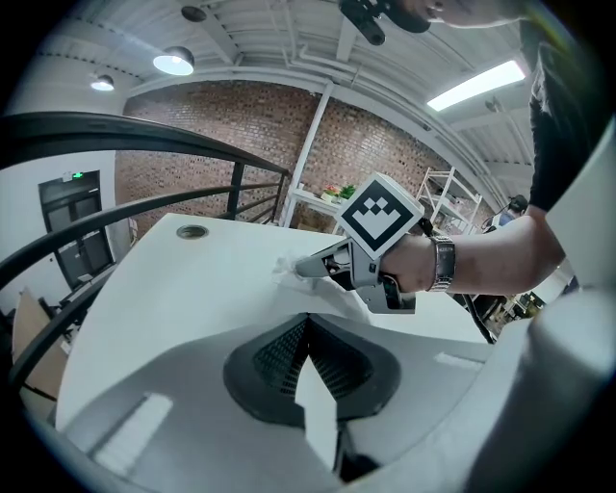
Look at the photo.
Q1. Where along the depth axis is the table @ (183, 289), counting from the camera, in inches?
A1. 5.6 inches

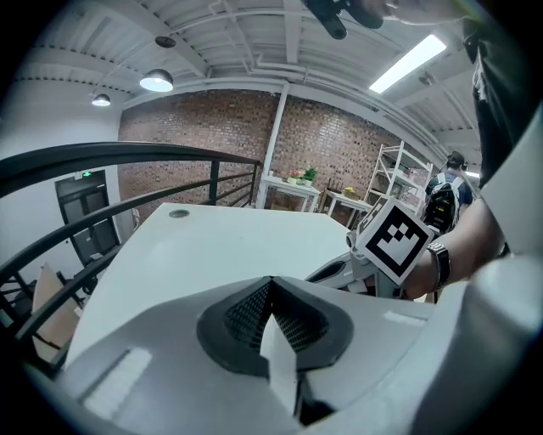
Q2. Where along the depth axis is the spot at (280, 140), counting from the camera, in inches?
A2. 87.0 inches

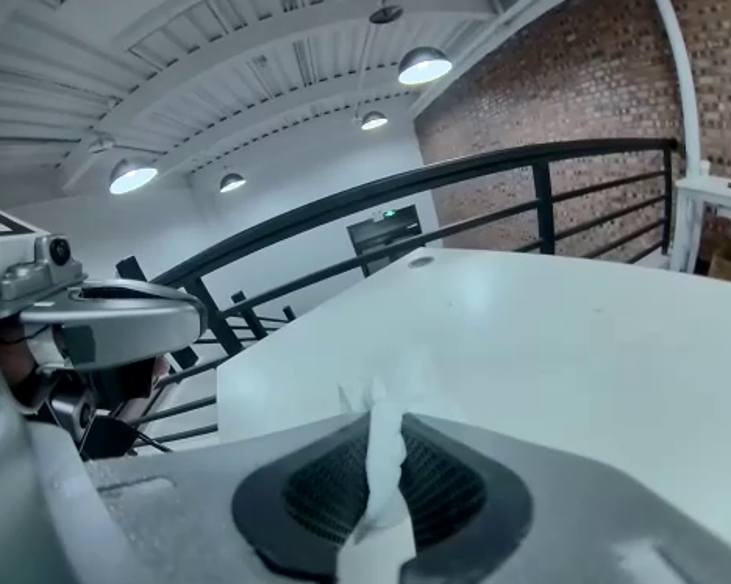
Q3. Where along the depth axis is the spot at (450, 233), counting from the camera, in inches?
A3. 31.9 inches

